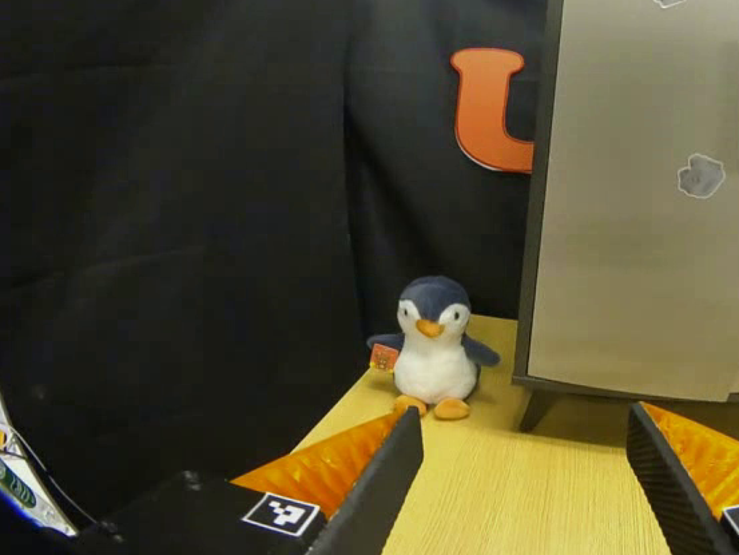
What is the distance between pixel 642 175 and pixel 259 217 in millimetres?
689

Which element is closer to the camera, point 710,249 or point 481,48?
point 710,249

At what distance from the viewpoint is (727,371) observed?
34.4 cm

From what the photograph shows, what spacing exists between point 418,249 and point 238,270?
0.451 m

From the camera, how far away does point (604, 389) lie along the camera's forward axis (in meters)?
0.437

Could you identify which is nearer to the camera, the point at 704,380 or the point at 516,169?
the point at 704,380

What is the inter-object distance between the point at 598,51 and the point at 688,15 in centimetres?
9.7

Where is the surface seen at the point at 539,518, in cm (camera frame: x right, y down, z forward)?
(16.1, 33.2, 40.9)

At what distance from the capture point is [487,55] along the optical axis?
2.662ft

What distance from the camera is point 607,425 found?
21.01 inches

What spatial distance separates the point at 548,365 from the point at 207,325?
621mm

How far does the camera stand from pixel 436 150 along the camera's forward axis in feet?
3.040

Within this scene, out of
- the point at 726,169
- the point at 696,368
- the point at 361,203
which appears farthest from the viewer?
the point at 361,203

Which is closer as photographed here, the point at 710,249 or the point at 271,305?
the point at 710,249

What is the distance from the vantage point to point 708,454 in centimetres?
8.3

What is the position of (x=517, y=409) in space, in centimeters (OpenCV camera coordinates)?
(21.5, 24.2, 61.8)

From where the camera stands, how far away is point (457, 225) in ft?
3.229

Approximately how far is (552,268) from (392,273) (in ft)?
2.309

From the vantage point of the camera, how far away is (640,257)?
1.141 feet

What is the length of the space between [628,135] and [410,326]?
16.84 inches

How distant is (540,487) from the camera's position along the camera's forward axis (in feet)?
1.506

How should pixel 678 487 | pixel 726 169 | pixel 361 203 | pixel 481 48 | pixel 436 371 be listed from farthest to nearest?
pixel 361 203 > pixel 481 48 > pixel 436 371 > pixel 726 169 > pixel 678 487

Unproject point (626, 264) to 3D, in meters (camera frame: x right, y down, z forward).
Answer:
(0.246, -0.011, 0.360)
